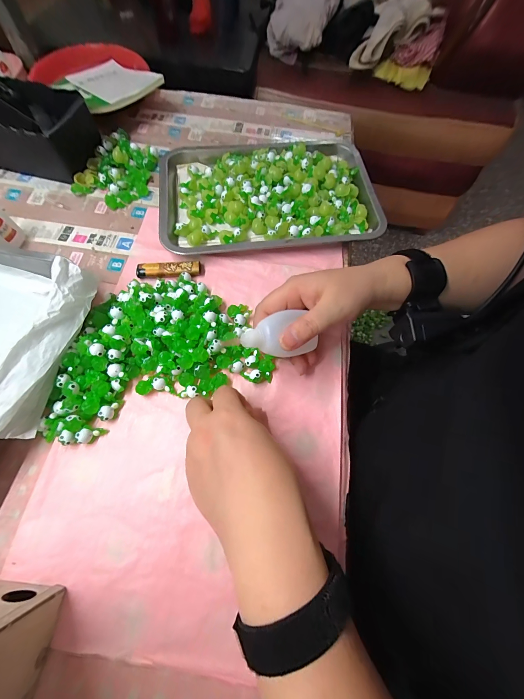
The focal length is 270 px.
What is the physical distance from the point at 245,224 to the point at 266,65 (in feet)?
2.86

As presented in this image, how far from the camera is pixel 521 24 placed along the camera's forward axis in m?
0.67

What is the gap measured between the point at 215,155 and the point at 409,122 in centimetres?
80.1

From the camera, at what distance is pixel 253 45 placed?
0.90 m

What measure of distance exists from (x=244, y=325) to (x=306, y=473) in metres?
0.17

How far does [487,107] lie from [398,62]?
0.32 metres

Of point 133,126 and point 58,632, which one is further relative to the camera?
point 133,126

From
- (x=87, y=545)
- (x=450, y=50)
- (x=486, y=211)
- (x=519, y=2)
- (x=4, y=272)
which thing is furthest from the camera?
(x=486, y=211)

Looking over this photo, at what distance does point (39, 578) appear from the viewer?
23.3cm

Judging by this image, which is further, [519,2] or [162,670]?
[519,2]

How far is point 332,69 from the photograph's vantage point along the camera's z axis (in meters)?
0.80

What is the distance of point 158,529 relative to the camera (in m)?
0.25

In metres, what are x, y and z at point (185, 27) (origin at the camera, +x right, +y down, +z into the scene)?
(-0.239, -1.007, 0.851)

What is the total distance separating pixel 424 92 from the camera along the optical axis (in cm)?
82.1

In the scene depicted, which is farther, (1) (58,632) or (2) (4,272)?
(2) (4,272)

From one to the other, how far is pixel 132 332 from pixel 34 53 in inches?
23.25

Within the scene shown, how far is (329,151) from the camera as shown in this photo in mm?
445

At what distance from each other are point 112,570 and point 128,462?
87 mm

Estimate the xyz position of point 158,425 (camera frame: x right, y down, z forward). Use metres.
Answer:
(-0.109, 0.080, 0.287)

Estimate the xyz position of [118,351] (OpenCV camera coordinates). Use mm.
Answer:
(-153, 2, 290)

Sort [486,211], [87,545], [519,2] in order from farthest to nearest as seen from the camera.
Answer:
[486,211], [519,2], [87,545]

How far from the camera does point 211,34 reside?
0.85m

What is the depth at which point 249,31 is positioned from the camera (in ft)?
2.84
